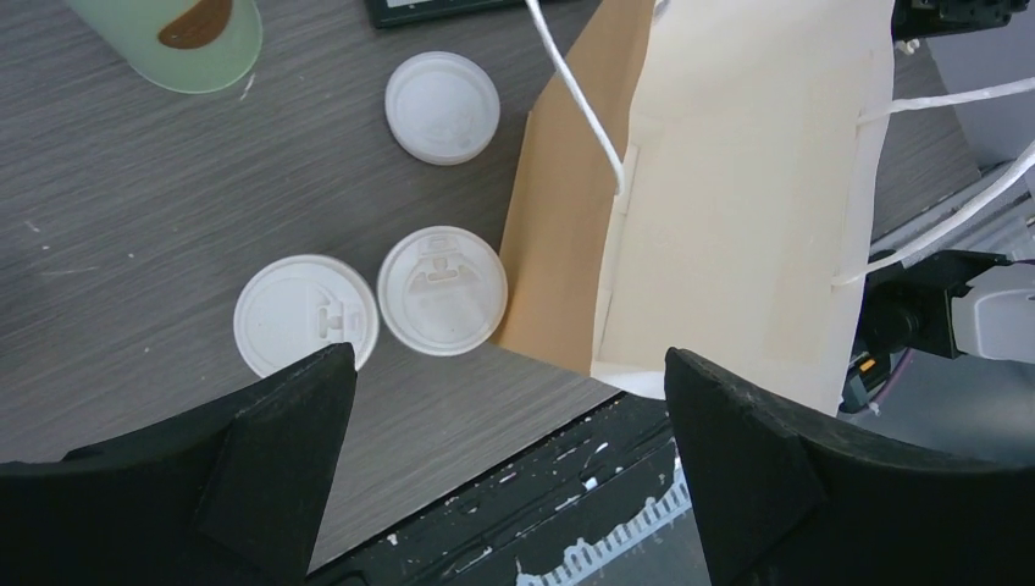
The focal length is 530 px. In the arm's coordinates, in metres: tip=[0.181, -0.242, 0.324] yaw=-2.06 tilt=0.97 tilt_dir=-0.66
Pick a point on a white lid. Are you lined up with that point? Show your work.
White lid: pixel (439, 94)
Going straight down, the gripper lands at: (434, 345)
Error right in the image ~ 0.007 m
Error up in the image ~ 0.202 m
Image right, in the arm's axes = (cos(yaw), sin(yaw)) = (cos(-2.06), sin(-2.06)) = (-0.470, -0.883)
Image up, in the arm's axes = (-sin(yaw), cos(yaw)) = (0.883, -0.470)
Move = error right * image right + error up * image up = 0.007 * (-0.470, -0.883) + 0.202 * (0.883, -0.470) = (0.175, -0.101) m
Target = tip + move = (0.181, -0.242) + (0.175, -0.101) = (0.356, -0.343) m
Length of the move = sqrt(0.175**2 + (-0.101)**2) = 0.202 m
Lined up (within 0.02 m)? 0.202 >= 0.02, so no
